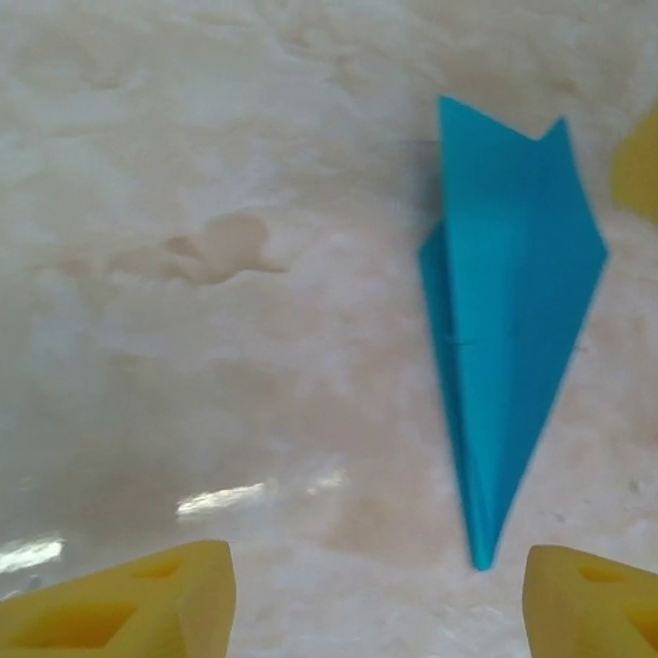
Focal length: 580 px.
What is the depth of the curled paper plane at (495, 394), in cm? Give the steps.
True size ≈ 18.2 cm
Endpoints: (473, 562), (529, 137)
Size in pixels = √((529 - 473)² + (562 - 137)²) = 429 px
Distance from the camera = focal length × true size / size in pixels = 580 × 18.2 / 429 = 24.6 cm
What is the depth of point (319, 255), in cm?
23.3
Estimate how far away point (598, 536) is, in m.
0.251
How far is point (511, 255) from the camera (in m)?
0.253
